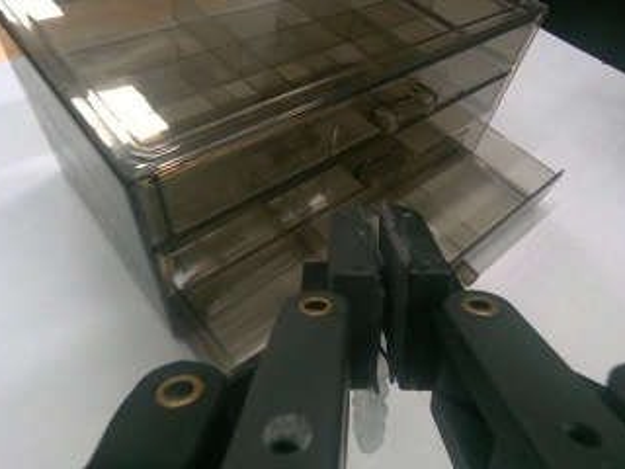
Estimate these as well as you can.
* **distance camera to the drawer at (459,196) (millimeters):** 272
